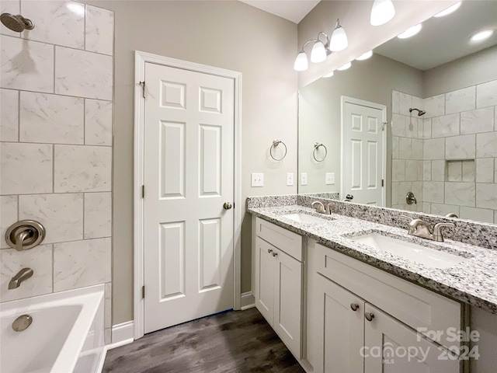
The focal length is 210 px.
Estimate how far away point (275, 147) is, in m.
1.979
